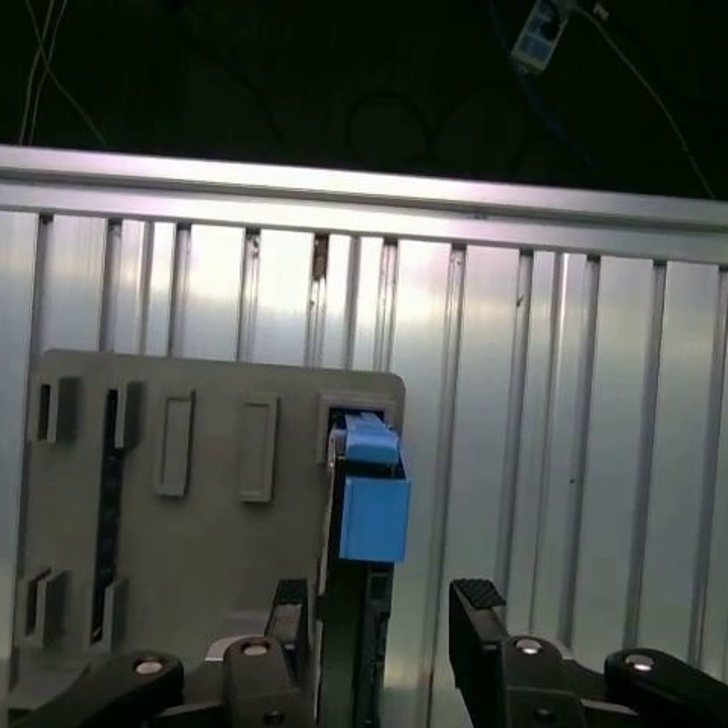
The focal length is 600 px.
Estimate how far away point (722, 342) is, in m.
0.356
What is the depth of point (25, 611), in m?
0.316
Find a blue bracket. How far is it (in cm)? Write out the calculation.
Location: (376, 499)
Edge pixels: (344, 486), (409, 489)
Size in the image = √((409 − 344)² + (489 − 486)²) = 65 px
Real size ≈ 2.1 cm
Distance = focal length × real size ÷ size in the image = 600 × 2.1 ÷ 65 = 19.4 cm
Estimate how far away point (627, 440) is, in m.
0.354
